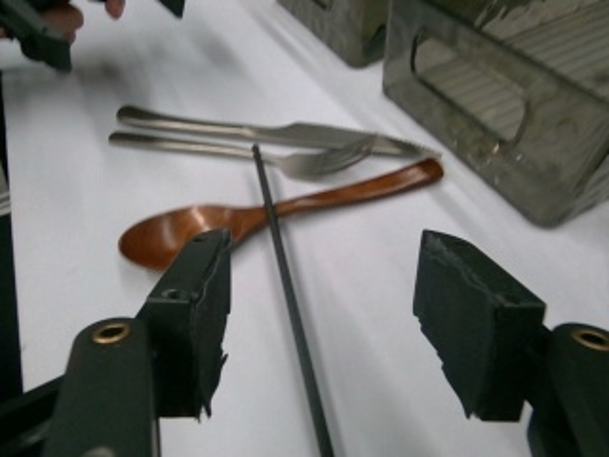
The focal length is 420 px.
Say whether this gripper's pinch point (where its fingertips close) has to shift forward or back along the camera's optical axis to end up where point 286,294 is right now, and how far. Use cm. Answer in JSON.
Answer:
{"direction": "forward", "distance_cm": 8.8}

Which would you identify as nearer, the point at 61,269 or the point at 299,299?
the point at 299,299

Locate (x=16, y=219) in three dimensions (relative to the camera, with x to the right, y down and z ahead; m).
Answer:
(-0.184, -0.005, 0.253)

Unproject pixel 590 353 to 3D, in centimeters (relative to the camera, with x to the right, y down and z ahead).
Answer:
(4.3, 1.9, 6.5)

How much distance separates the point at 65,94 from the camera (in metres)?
0.34

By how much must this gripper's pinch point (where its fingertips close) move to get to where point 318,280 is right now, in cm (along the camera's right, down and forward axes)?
(0.4, 2.0, 9.7)

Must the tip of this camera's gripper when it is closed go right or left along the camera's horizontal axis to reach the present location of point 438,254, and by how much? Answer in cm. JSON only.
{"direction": "right", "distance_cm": 2.7}

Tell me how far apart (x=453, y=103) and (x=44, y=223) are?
0.25 metres

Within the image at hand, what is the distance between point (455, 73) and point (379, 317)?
0.655ft

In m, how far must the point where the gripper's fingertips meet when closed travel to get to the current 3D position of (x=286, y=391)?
0.09

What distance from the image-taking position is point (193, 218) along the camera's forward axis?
22.3 centimetres

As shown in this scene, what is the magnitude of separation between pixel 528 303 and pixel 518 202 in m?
0.17

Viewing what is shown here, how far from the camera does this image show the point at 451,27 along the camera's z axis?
0.685ft

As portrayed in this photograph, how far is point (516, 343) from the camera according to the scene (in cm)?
7.3

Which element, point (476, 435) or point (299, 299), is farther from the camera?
point (299, 299)

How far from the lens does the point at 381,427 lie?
167 mm

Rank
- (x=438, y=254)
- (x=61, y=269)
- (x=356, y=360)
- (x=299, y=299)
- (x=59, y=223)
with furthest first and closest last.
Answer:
(x=59, y=223), (x=61, y=269), (x=299, y=299), (x=356, y=360), (x=438, y=254)

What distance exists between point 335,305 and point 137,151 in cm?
18.0

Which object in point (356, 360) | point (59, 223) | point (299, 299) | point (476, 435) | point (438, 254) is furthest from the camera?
point (59, 223)

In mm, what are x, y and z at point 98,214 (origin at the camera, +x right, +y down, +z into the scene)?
(-128, -9, 250)

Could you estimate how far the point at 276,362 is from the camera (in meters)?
0.19

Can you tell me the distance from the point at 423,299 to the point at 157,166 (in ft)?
0.72

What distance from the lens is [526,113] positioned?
19.3cm

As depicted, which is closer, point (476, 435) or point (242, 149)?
point (476, 435)

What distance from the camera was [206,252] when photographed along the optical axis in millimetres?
86

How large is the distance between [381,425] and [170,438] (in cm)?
8.7

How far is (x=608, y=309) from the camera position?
0.19 metres
